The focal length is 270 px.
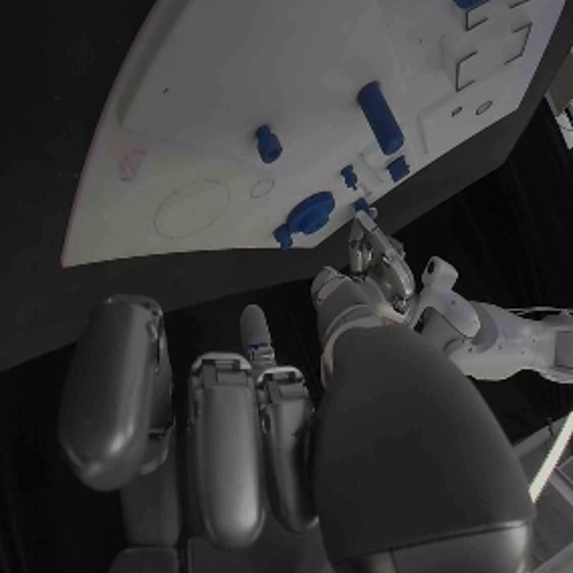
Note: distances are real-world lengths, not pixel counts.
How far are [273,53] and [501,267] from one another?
1528mm

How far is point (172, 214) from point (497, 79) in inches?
12.51

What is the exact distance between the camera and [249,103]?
0.430 feet

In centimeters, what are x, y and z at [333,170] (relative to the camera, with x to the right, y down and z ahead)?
(4.7, -9.8, 27.3)

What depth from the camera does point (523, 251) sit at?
1.106m

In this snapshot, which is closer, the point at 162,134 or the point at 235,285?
the point at 162,134

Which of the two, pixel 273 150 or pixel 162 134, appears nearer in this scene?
pixel 162 134

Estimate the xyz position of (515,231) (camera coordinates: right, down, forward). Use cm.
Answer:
(120.0, -29.5, 111.6)

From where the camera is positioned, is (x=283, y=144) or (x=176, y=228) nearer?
(x=283, y=144)

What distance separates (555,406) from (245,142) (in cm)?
168.1

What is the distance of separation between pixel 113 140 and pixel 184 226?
10.7cm

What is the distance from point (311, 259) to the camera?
57.6 centimetres

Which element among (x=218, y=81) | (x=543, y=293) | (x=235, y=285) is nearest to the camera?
(x=218, y=81)

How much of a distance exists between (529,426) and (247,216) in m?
1.624

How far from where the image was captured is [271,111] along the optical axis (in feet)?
0.470

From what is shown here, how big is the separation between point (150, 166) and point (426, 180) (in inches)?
18.09

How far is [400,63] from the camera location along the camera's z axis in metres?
0.163

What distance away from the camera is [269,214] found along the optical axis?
29.1 cm

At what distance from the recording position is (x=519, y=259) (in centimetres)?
111.4

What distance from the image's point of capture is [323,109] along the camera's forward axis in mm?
161

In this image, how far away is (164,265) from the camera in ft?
0.864

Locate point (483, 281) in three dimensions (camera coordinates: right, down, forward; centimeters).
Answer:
(100.8, -5.7, 116.6)

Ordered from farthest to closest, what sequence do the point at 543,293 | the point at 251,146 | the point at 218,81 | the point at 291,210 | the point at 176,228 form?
1. the point at 543,293
2. the point at 291,210
3. the point at 176,228
4. the point at 251,146
5. the point at 218,81
